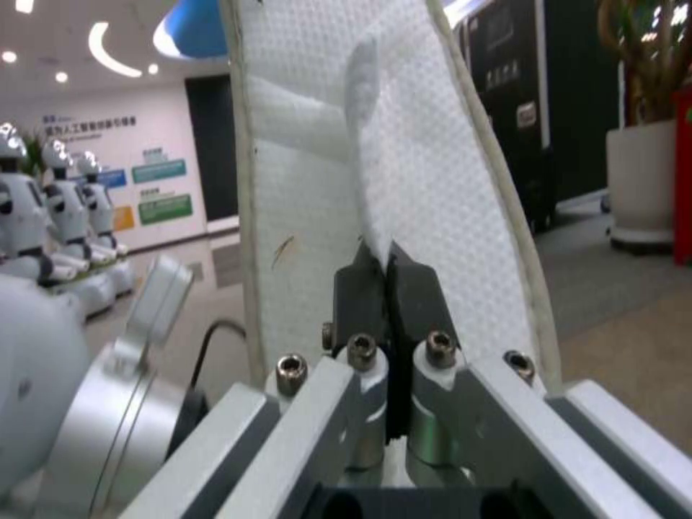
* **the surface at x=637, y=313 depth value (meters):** 1.1
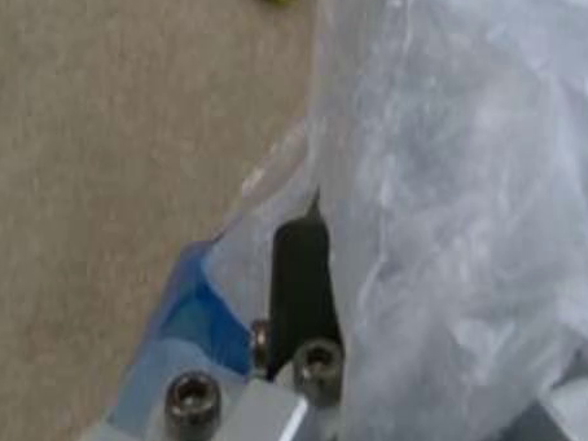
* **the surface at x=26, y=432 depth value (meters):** 0.4
